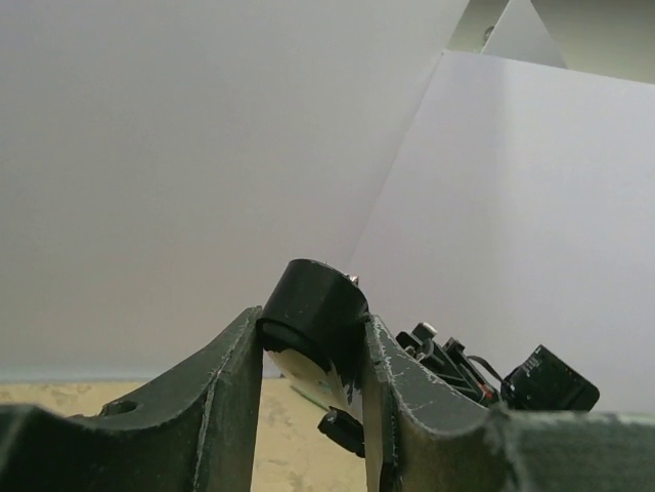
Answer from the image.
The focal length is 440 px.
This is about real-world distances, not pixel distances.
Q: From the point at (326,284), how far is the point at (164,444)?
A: Best guess: 0.070 m.
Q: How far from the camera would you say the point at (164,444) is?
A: Around 0.059 m.
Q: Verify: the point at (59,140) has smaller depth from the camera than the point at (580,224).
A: Yes
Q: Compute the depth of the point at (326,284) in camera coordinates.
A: Depth: 0.123 m.
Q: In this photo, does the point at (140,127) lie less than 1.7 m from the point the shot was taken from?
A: Yes
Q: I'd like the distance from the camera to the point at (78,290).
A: It's about 0.715 m away.
